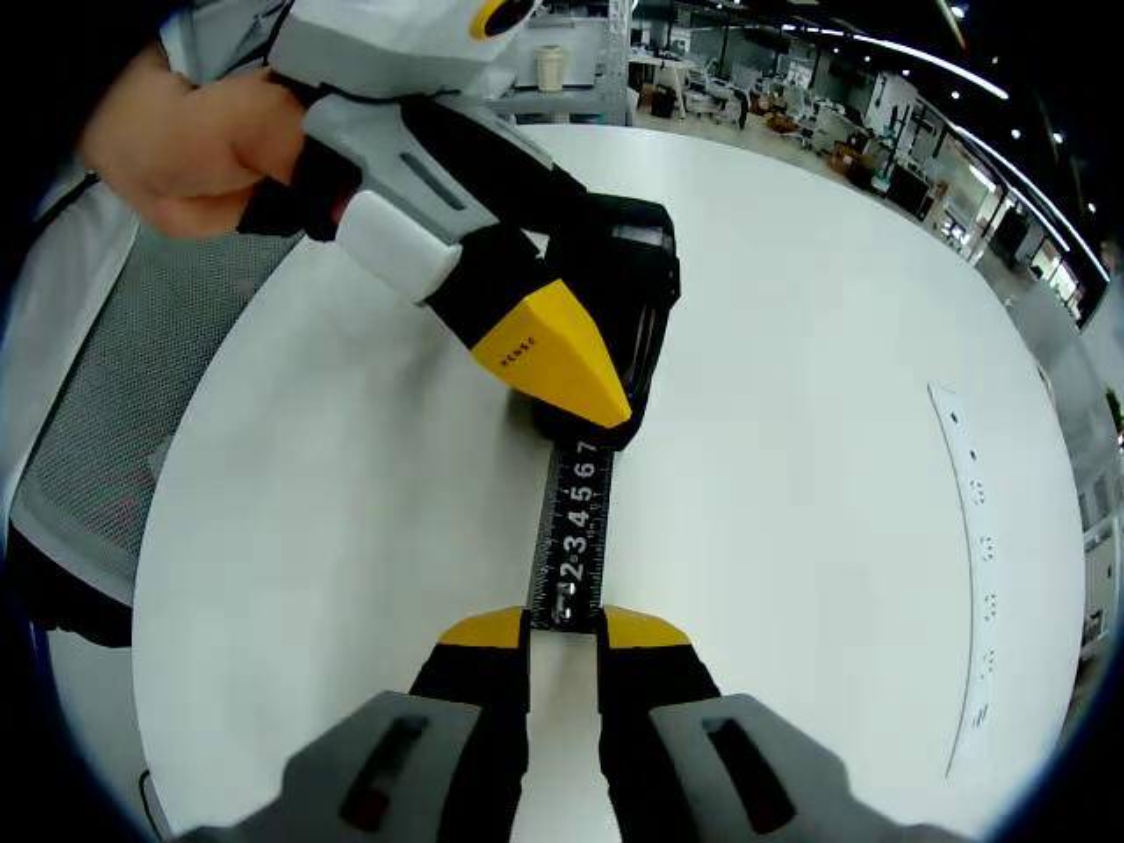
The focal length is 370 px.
The black tape measure at <568, 575> measures 22 mm across.
The black tape measure at <568, 575> appears at a camera distance of 115 mm.
